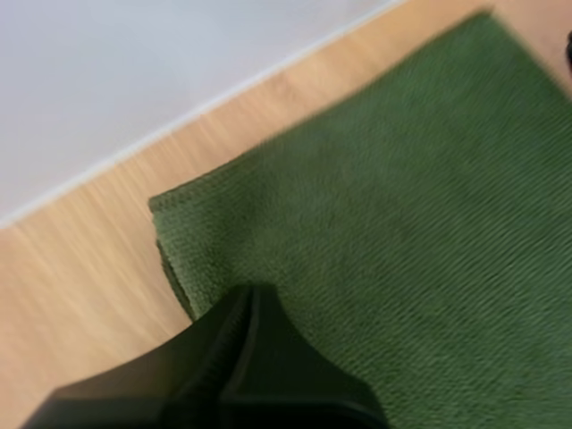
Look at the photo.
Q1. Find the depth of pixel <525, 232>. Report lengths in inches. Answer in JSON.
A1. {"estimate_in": 6.1}

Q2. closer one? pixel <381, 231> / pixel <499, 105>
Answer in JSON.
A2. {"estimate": "pixel <381, 231>"}

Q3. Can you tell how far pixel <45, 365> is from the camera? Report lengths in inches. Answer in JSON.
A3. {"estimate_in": 5.4}

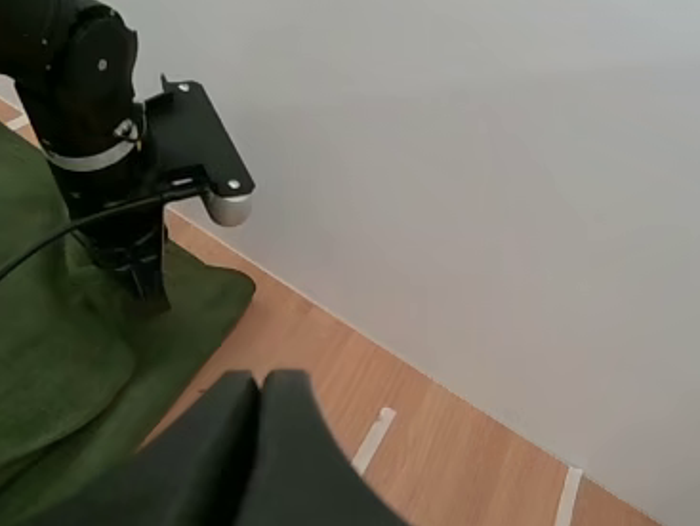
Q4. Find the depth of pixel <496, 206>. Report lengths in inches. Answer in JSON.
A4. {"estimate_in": 21.9}

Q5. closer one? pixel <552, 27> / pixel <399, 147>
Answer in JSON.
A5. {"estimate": "pixel <552, 27>"}

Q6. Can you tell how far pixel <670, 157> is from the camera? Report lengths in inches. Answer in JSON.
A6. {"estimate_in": 19.1}

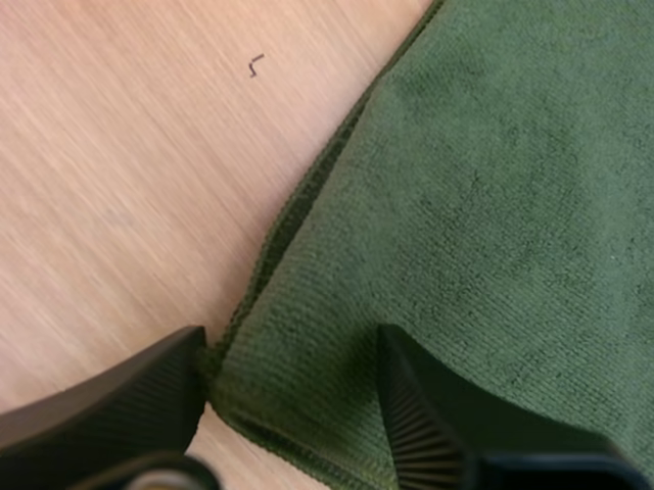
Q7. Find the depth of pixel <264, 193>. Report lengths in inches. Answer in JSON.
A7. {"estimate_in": 5.2}

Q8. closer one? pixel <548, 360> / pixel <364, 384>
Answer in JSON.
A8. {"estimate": "pixel <364, 384>"}

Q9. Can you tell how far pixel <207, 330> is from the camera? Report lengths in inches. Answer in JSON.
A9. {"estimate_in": 4.8}

